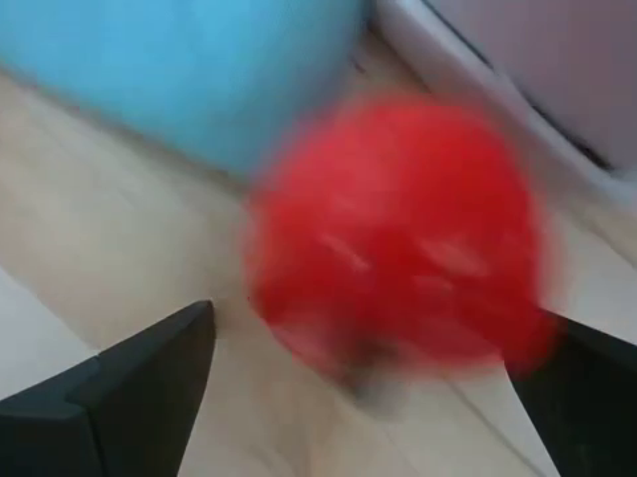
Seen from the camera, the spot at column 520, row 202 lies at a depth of 7.3 cm.
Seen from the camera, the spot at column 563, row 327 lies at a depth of 8.5 cm.
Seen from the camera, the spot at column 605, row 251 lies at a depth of 12.0 cm.
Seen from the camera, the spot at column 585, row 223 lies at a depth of 12.0 cm.
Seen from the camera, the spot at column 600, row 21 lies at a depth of 7.0 cm.
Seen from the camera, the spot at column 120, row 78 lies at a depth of 9.7 cm.
